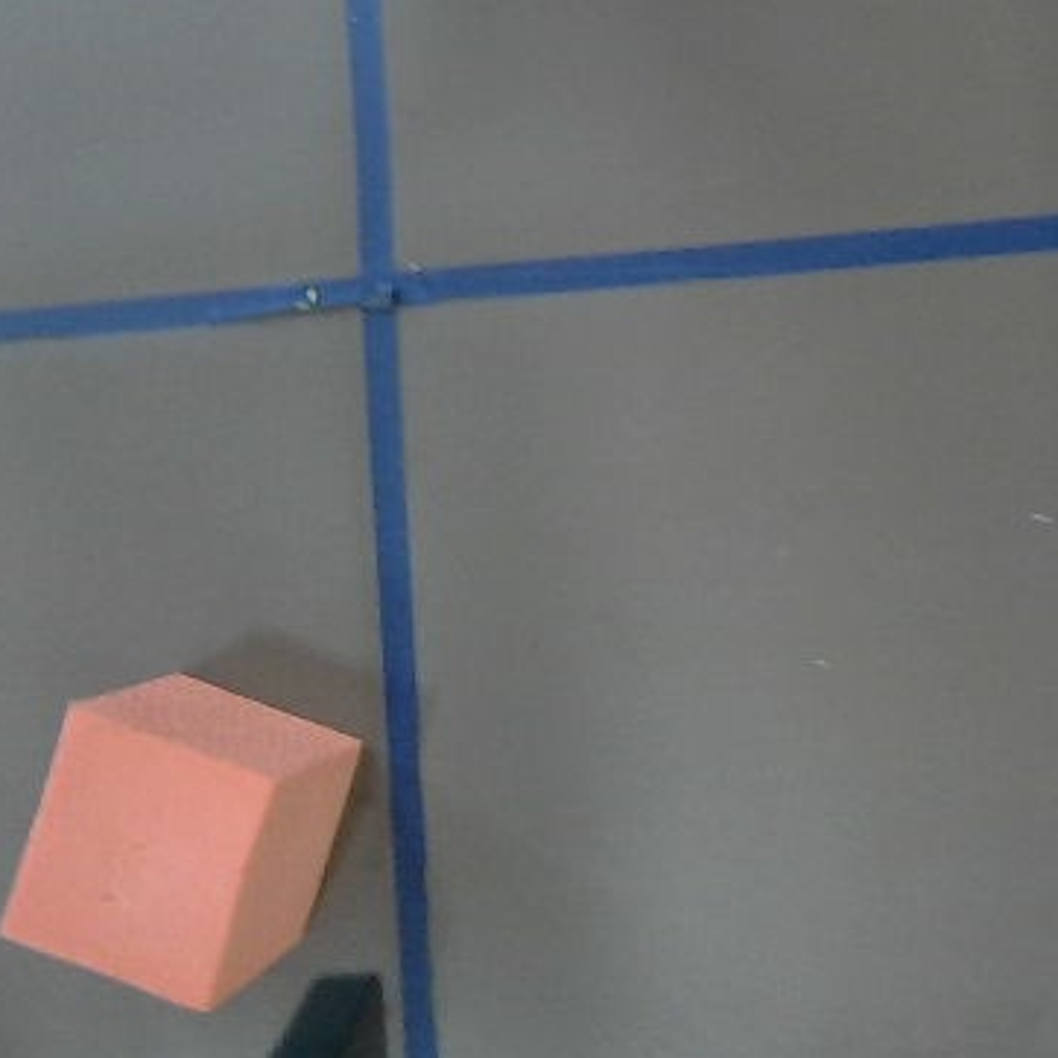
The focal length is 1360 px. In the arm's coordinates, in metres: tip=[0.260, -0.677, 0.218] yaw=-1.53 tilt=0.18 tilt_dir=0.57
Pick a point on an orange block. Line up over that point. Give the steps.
Orange block: pixel (179, 843)
Going straight down, the gripper lands at: (815, 761)
Error right in the picture ≈ -0.156 m
Error up in the picture ≈ -0.011 m
Picture right, in the arm's axes = (cos(yaw), sin(yaw)) = (cos(-1.53), sin(-1.53)) = (0.041, -0.999)
Picture up, in the arm's axes = (-sin(yaw), cos(yaw)) = (0.999, 0.041)
Move = error right × picture right + error up × picture up = -0.156 × (0.041, -0.999) + (-0.011) × (0.999, 0.041) = (-0.017, 0.155) m
New position = tip + move = (0.260, -0.677) + (-0.017, 0.155) = (0.243, -0.522) m
Distance to move = √((-0.017)² + 0.155²) = 0.156 m
Lined up to begin with (within 0.02 m)? 0.156 ≥ 0.02, so no
